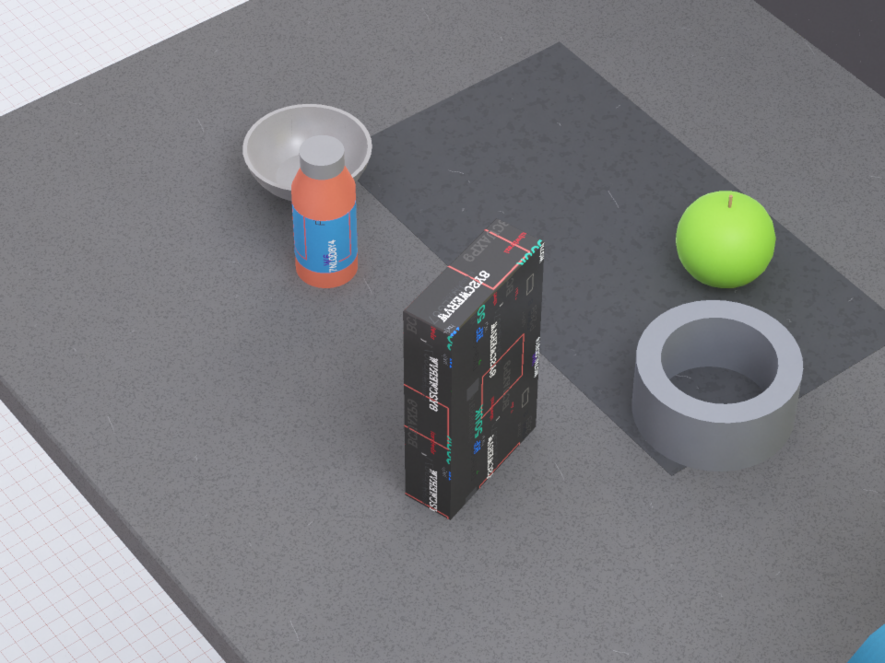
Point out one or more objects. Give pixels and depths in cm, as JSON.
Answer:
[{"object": "bowl", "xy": [286, 135], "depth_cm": 178.6}, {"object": "bottle", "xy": [324, 215], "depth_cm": 165.0}]

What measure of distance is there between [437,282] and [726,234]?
0.907 feet

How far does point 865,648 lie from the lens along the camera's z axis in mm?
1227

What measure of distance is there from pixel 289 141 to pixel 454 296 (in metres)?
0.371

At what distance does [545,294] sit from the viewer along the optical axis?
1698 millimetres

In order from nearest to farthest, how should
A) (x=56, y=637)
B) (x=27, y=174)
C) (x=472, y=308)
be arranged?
1. (x=472, y=308)
2. (x=27, y=174)
3. (x=56, y=637)

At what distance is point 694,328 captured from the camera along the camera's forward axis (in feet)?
5.318

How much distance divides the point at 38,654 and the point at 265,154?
26.30 inches

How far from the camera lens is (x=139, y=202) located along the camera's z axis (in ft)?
5.772

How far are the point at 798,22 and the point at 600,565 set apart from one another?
800 millimetres

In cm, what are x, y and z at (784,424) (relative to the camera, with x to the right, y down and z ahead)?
(22.1, 6.0, 158.5)

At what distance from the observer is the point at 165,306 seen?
5.542ft

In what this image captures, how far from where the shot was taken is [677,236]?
1686 millimetres

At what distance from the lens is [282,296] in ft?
5.565

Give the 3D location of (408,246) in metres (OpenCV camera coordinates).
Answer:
(-0.024, -0.060, 1.730)

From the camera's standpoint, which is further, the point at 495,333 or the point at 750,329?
the point at 750,329

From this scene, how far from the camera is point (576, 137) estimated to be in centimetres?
180.7

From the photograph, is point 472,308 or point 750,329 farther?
point 750,329
